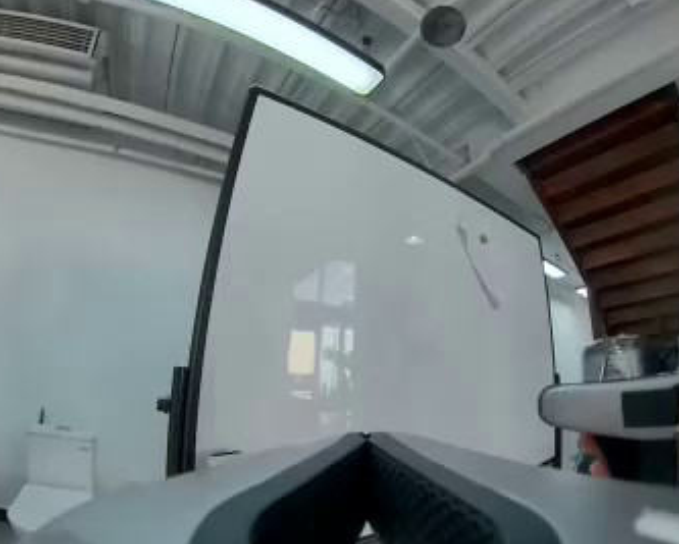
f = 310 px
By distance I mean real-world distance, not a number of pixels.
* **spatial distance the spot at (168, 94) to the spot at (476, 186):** 2.5 meters
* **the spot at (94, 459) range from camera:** 1.4 meters
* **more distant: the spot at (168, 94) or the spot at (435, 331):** The spot at (168, 94)
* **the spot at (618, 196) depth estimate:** 1.9 meters
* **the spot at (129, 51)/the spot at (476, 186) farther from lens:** The spot at (476, 186)
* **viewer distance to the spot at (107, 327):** 1.6 meters
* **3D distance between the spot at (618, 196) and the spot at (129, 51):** 3.6 meters
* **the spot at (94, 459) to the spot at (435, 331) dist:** 2.0 meters
